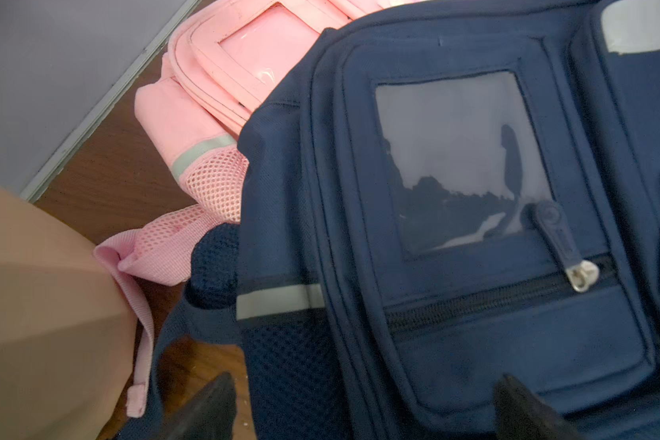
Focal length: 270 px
If grasping right here misses the grey strip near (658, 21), should the retry be further to the left or right in the camera view?
right
To bring the grey strip to the middle of the view, should the image content be dragged left or right?
left
